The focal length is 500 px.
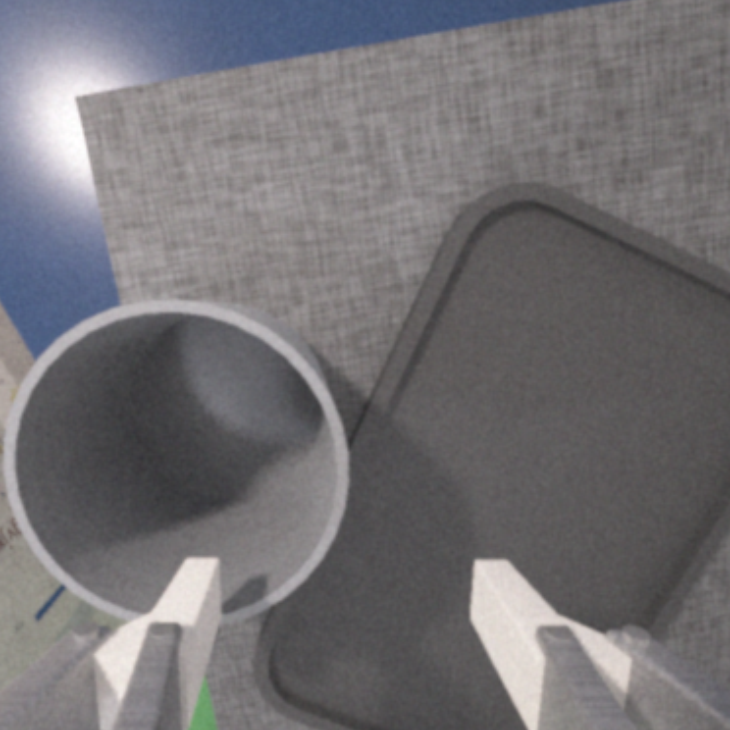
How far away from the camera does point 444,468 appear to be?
0.776ft

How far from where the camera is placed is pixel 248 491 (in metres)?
0.22

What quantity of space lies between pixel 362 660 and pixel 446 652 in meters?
0.04

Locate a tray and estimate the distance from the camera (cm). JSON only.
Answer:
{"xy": [538, 458], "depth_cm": 24.2}

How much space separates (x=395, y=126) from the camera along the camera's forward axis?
221 millimetres

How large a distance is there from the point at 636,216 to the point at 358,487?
0.17m

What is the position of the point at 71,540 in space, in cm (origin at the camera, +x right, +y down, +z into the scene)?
(-8.7, 5.2, 13.6)

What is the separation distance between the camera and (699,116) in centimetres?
23.8

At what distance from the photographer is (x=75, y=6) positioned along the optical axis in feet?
0.65

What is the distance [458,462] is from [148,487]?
0.14 metres

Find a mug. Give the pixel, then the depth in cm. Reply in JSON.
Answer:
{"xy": [177, 456], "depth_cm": 21.8}

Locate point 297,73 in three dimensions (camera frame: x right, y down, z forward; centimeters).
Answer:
(-2.9, -11.6, 21.3)

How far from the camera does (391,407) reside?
23.0 cm

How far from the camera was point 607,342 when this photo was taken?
240mm

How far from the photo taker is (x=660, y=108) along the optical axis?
0.771 ft
